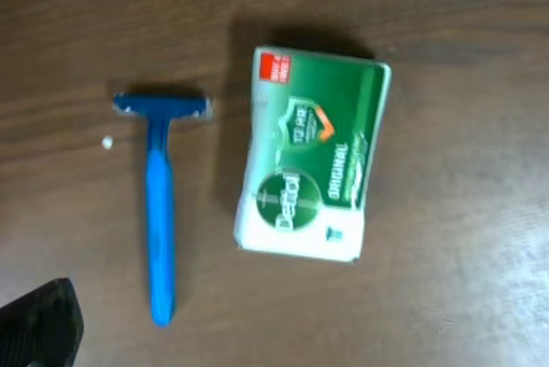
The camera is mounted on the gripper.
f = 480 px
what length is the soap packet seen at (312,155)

about 0.086 m

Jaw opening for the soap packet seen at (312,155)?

about 0.051 m

